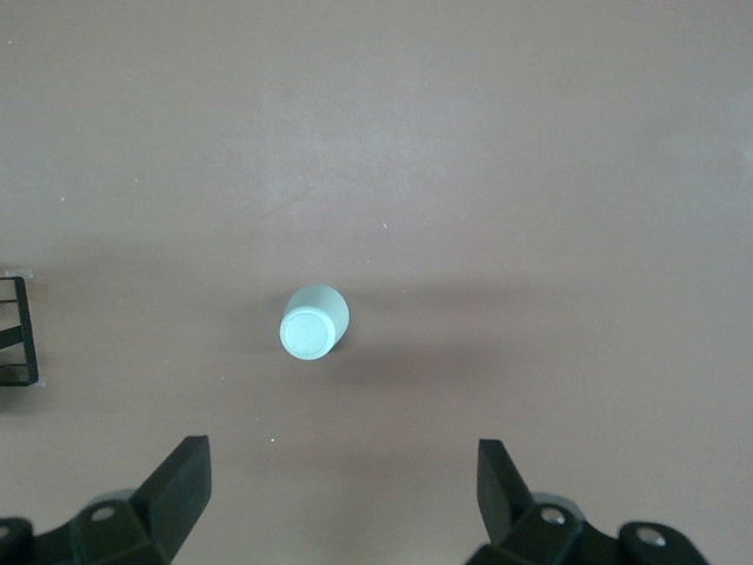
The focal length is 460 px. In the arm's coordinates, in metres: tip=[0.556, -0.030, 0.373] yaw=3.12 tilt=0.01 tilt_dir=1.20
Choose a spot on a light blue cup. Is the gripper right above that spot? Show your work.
Light blue cup: at (318, 317)
Spot straight below the gripper: (368, 295)
Error right in the picture ≈ -0.048 m
Error up in the picture ≈ -0.009 m
Picture right, in the arm's axes = (cos(yaw), sin(yaw)) = (cos(3.12), sin(3.12)) = (-1.000, 0.022)
Picture up, in the arm's axes = (-sin(yaw), cos(yaw)) = (-0.022, -1.000)
Move = error right × picture right + error up × picture up = -0.048 × (-1.000, 0.022) + (-0.009) × (-0.022, -1.000) = (0.048, 0.008) m
Target = tip + move = (0.556, -0.030) + (0.048, 0.008) = (0.604, -0.022) m
Length of the move = √(0.048² + 0.008²) = 0.049 m
Lined up (within 0.02 m)? 0.049 ≥ 0.02, so no
